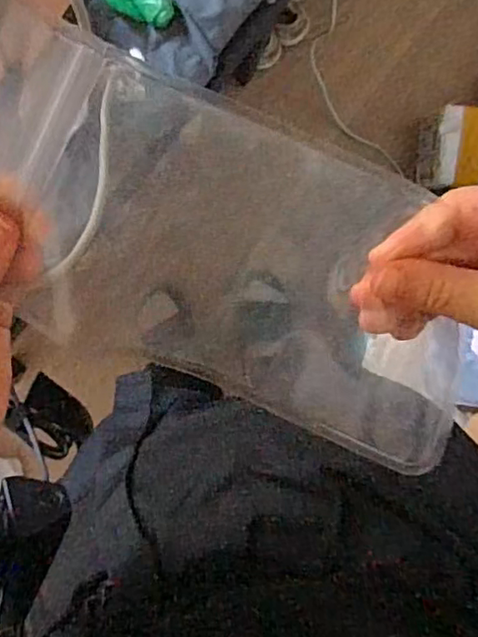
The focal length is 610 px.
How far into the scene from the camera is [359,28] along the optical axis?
3.795ft

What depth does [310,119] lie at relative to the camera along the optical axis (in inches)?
46.11

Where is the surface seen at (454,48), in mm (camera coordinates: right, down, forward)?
(410, -523, 1180)

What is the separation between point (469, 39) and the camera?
1175mm

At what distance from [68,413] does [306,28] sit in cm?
85.2

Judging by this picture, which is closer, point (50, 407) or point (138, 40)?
point (50, 407)

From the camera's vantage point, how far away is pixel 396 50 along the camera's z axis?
3.852 feet

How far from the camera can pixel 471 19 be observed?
3.823 ft

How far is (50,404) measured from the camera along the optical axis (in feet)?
1.882

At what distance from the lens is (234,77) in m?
1.156

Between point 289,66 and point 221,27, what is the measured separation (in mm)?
449

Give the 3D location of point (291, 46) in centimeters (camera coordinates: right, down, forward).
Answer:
(9.6, -51.1, 111.2)

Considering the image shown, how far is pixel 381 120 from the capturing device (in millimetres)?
1179

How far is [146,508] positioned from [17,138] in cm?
23.1

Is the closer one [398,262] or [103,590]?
[398,262]

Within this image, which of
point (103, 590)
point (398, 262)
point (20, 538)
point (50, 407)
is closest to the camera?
point (398, 262)

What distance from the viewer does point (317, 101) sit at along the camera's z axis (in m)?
1.149

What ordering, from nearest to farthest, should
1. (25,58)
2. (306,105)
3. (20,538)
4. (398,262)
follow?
(25,58)
(398,262)
(20,538)
(306,105)

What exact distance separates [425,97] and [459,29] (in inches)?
5.56

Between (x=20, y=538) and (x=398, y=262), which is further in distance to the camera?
(x=20, y=538)

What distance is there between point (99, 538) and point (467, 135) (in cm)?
96.3

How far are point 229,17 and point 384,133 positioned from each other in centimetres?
54.9

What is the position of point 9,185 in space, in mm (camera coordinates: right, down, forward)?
(-76, -44, 192)
